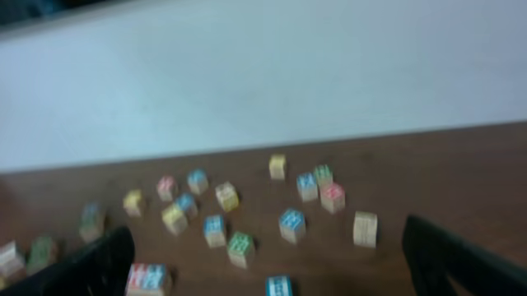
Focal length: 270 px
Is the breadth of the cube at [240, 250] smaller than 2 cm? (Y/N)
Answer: N
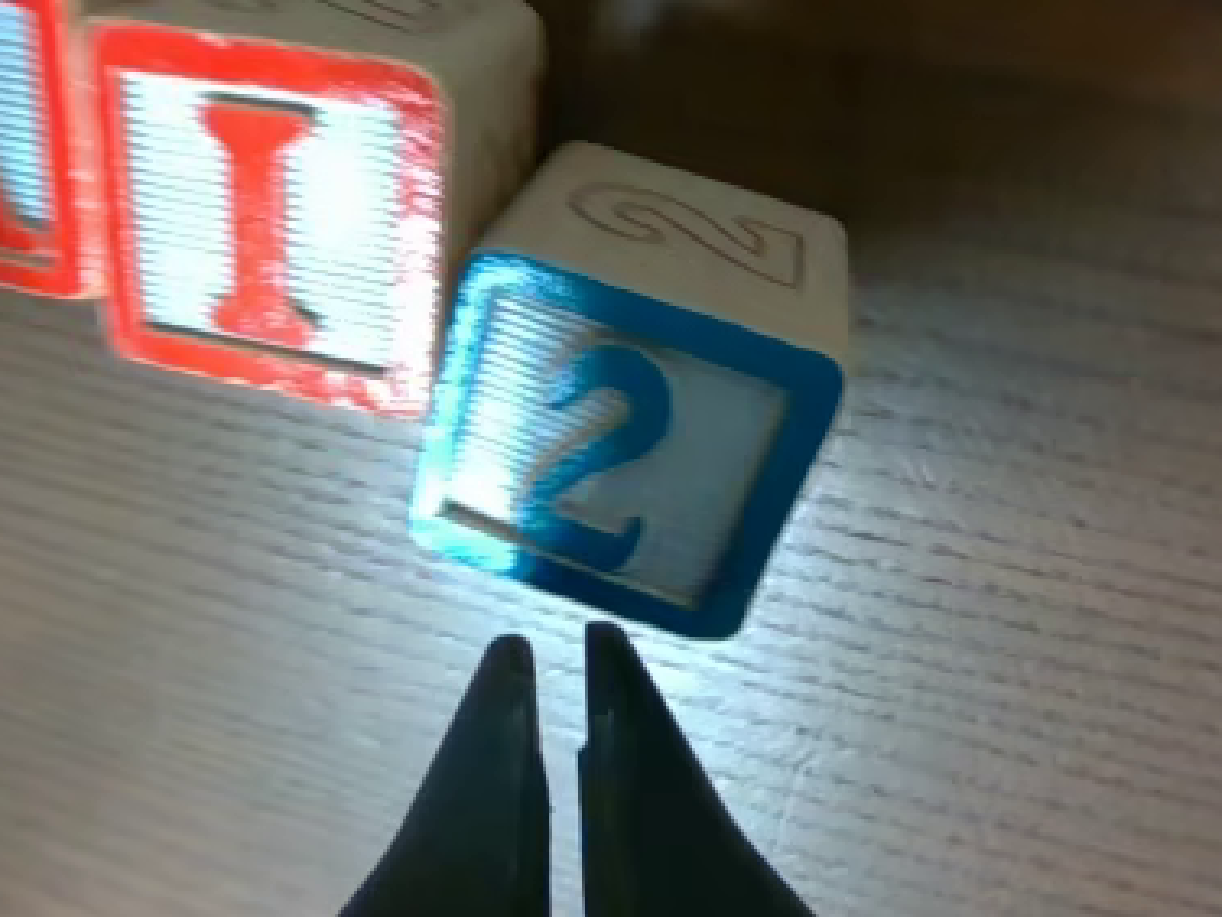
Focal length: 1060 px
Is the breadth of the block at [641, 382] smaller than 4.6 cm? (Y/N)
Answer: Y
